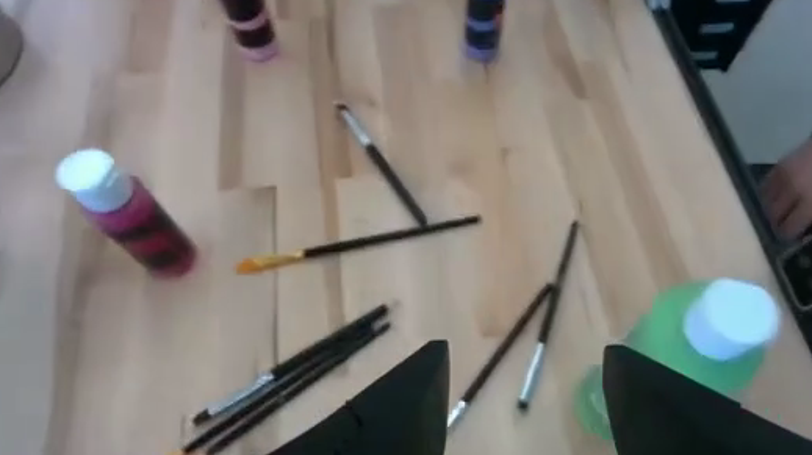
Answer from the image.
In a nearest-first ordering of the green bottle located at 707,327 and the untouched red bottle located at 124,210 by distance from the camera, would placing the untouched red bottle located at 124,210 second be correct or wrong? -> correct
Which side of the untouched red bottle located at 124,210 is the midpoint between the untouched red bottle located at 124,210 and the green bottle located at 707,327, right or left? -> right
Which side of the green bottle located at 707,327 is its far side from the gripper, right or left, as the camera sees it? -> right
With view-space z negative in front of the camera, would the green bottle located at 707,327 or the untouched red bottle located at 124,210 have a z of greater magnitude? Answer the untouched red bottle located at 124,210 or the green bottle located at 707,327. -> the untouched red bottle
